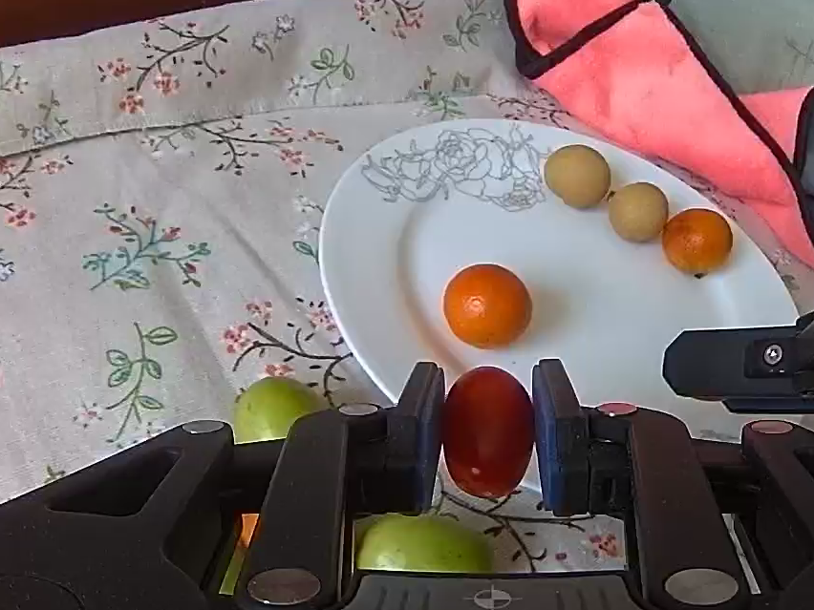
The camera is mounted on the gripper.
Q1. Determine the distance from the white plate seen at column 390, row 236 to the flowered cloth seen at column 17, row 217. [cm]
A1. ~15.1 cm

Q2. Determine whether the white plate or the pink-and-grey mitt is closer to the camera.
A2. the white plate

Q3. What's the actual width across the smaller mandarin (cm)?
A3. ~3.1 cm

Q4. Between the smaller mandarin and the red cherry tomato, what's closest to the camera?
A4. the red cherry tomato

